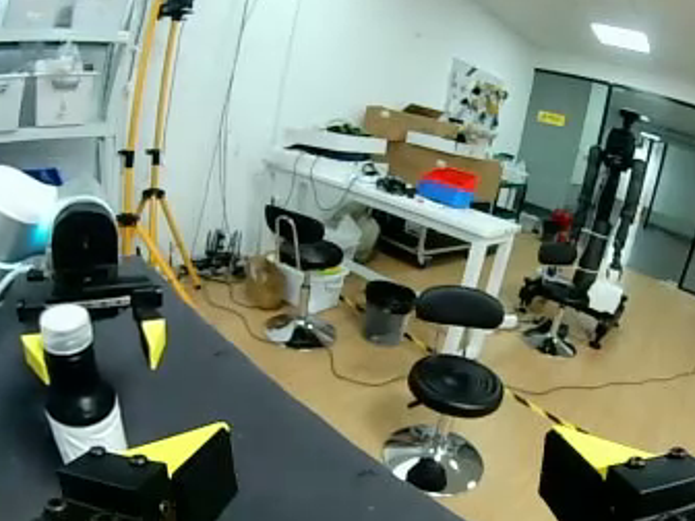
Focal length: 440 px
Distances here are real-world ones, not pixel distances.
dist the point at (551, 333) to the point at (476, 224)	1.09 m
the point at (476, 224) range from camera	1.81 m
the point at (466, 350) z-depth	2.00 m
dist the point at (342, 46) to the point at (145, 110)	1.53 m
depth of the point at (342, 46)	2.92 m
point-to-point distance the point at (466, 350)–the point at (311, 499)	1.75 m
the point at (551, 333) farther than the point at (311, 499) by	2.03 m
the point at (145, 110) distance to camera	2.08 m
